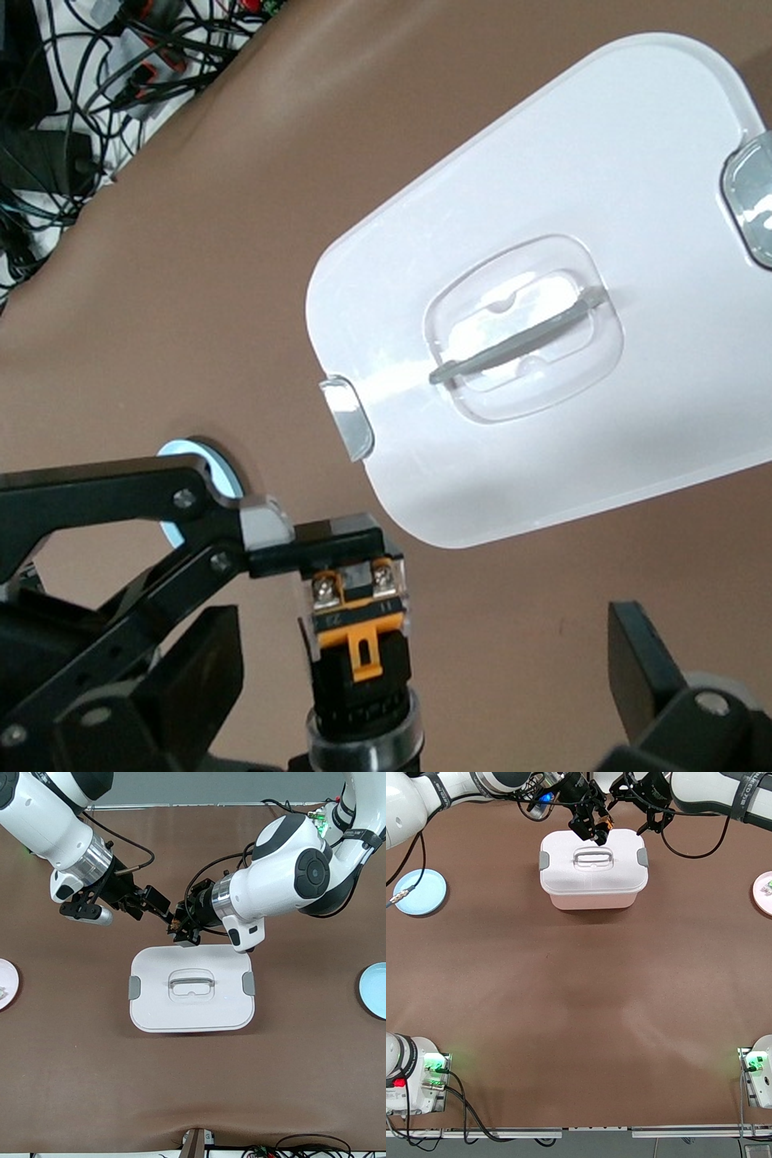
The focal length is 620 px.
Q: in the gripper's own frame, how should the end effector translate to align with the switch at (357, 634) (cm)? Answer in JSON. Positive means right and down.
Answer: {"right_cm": -2.9, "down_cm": 4.2}
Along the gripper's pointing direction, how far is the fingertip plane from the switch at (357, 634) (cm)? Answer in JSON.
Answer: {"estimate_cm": 6.8}
